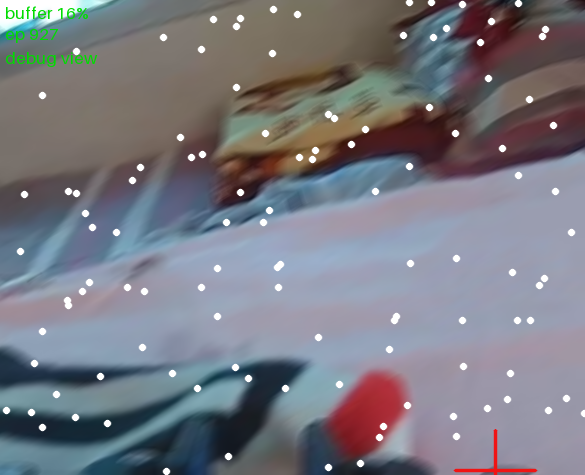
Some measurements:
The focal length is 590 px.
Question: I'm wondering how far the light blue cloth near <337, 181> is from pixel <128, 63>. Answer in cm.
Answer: 107cm

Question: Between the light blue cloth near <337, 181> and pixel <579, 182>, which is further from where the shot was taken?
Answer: the light blue cloth near <337, 181>

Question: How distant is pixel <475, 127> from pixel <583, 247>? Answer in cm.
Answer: 89cm

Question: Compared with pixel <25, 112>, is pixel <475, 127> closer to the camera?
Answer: yes

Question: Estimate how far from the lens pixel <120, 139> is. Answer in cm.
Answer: 179cm

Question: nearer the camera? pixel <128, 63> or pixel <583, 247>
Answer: pixel <583, 247>

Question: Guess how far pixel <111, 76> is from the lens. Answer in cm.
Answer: 173cm

